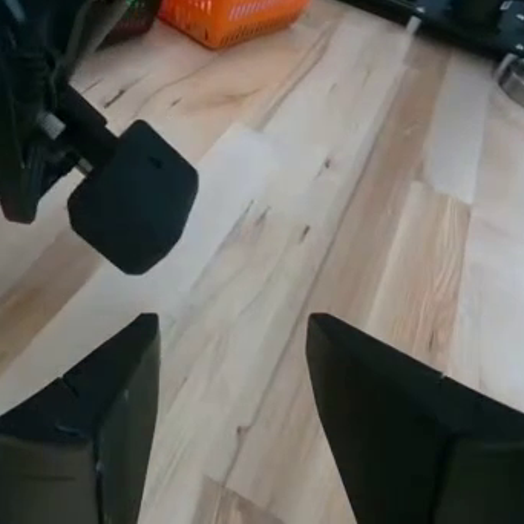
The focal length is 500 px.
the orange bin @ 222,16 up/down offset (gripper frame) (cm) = 9.9 up
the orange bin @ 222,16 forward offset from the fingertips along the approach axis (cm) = 34.7
